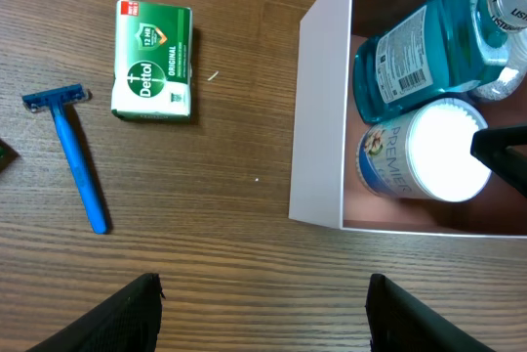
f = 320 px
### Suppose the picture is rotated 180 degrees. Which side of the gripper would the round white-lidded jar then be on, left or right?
left

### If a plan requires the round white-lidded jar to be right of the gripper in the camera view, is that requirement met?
yes

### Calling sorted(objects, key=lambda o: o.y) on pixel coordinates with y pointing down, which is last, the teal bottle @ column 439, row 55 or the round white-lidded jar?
the round white-lidded jar

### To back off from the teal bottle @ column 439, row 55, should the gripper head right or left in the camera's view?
left

